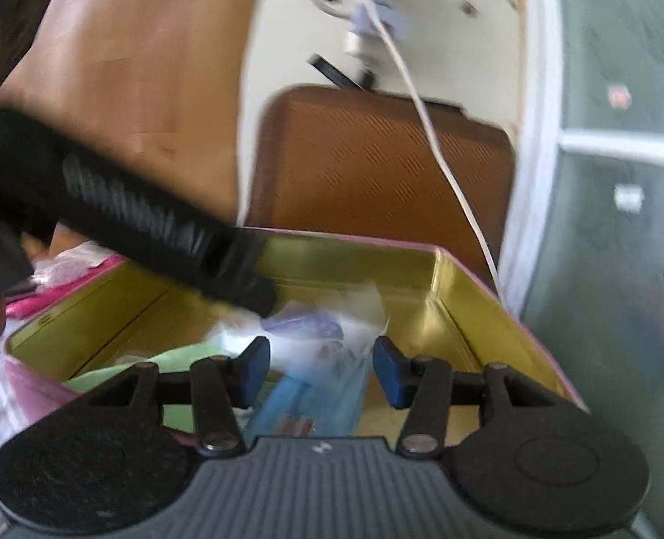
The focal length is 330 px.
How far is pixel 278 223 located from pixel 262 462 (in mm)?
414

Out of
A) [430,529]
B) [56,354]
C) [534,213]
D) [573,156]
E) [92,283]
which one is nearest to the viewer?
[430,529]

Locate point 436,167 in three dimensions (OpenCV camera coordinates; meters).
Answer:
(0.146, -0.140, 0.427)

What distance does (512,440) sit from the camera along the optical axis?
51 mm

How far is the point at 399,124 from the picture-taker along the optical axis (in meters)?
0.405

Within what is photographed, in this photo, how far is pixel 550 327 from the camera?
1.221 feet

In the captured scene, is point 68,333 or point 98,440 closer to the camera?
point 98,440

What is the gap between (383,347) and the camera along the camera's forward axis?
11.8 centimetres

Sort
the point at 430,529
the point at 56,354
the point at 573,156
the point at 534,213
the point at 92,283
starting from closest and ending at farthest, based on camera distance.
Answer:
the point at 430,529 < the point at 56,354 < the point at 92,283 < the point at 573,156 < the point at 534,213

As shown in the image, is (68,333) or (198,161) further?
(198,161)

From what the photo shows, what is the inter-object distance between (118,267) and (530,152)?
537mm

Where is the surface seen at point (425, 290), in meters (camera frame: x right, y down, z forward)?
(0.119, 0.027, 0.406)

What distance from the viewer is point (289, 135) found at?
0.406 meters

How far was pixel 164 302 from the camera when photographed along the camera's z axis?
0.305 m

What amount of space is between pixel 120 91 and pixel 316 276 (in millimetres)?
415

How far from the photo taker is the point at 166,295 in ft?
1.021

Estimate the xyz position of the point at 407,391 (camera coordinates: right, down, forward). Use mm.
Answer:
(22, 36, 90)

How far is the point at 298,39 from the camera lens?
381 millimetres

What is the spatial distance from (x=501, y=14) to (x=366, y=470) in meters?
0.623

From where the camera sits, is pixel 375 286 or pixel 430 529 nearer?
pixel 430 529

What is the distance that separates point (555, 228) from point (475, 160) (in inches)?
6.03

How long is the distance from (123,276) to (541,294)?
501 millimetres

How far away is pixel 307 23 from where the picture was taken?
14.65 inches
